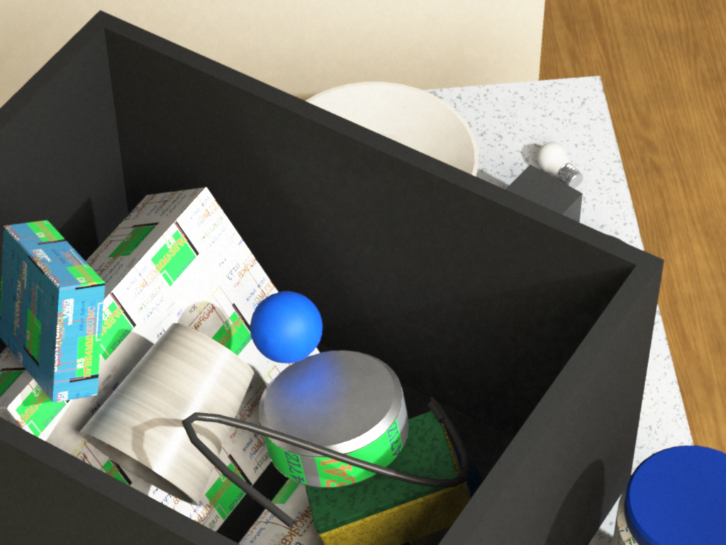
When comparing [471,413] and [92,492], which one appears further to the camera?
[471,413]

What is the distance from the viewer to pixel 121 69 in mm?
1398

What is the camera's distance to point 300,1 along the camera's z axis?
192.5 cm

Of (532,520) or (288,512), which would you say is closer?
(532,520)

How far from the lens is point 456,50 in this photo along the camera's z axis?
6.534ft

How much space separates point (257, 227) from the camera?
1435 millimetres

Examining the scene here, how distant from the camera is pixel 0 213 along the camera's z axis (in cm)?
136.0

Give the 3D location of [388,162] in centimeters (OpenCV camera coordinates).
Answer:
(1.5, -6.6, 131.0)

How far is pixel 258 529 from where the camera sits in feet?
4.35

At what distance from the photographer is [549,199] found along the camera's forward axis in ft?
4.98

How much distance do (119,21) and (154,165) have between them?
0.11 m

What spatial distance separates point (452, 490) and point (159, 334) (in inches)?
8.19

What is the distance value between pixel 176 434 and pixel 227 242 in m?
0.18

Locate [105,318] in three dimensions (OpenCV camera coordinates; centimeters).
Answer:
(-15.3, 2.8, 129.9)

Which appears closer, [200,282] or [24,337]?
[24,337]

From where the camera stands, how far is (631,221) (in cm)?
156.3

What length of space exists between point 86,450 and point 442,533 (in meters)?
0.22
